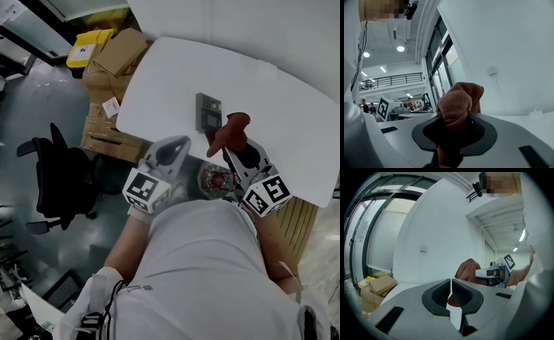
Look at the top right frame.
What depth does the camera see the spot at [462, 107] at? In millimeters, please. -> 85 millimeters.
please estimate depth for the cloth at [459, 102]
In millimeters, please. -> 87 millimeters.
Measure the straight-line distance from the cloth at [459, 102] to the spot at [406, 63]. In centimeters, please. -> 616.1 centimeters.
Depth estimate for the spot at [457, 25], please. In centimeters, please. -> 83.1 centimeters.
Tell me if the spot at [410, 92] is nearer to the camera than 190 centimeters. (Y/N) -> N.
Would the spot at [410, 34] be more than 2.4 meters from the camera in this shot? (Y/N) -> Y.
